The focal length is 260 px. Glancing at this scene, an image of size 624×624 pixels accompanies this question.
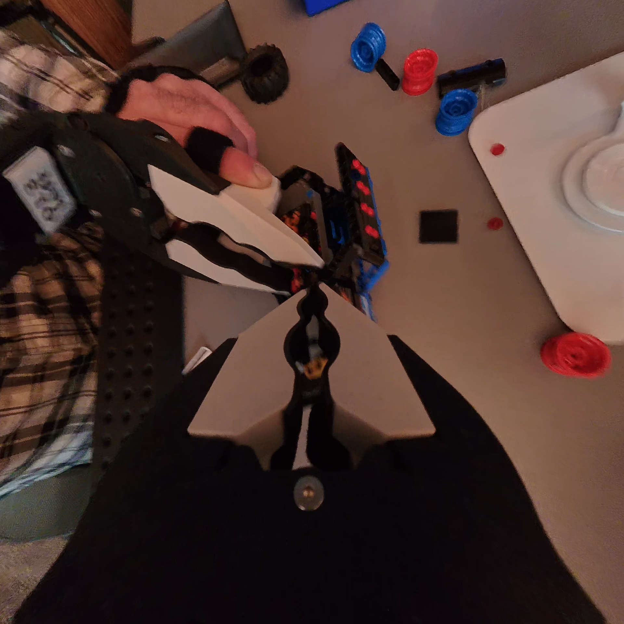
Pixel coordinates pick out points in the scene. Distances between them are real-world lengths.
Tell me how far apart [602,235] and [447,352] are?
0.152m

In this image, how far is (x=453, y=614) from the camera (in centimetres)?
3.7

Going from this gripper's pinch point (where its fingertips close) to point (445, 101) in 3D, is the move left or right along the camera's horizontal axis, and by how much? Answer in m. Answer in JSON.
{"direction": "right", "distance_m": 0.125}

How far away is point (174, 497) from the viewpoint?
0.049 metres

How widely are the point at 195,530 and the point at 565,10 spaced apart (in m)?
0.465

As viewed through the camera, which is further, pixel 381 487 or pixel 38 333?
pixel 38 333

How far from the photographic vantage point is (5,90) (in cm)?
22.8

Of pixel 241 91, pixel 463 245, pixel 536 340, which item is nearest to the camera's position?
pixel 536 340

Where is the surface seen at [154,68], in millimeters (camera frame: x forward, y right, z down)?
(169, -102, -158)

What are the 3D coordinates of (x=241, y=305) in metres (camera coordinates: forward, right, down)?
(0.273, -0.073, -0.006)

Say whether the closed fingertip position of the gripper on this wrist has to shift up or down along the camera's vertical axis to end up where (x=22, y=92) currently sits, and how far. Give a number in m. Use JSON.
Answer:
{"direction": "up", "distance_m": 0.176}

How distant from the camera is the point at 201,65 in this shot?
327mm

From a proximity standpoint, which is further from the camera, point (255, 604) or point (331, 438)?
point (331, 438)

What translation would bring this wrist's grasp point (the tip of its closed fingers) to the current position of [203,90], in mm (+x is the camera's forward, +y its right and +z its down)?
(28, -75, -138)

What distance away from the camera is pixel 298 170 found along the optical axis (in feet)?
0.649

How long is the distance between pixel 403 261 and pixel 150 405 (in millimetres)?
278

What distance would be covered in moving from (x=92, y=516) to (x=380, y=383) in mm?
69

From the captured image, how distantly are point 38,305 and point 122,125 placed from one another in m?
0.247

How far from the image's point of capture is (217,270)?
176 millimetres

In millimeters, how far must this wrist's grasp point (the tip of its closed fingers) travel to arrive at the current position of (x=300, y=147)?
216

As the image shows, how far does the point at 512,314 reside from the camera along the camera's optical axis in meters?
0.217

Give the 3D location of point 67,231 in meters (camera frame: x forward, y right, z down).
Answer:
(0.354, -0.330, -0.109)

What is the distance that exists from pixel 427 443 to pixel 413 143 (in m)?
0.291

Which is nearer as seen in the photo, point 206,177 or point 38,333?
point 206,177

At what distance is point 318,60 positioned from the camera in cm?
30.3

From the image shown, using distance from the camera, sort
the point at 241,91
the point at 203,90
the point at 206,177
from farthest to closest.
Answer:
the point at 241,91
the point at 203,90
the point at 206,177

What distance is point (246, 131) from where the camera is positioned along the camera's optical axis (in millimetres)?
192
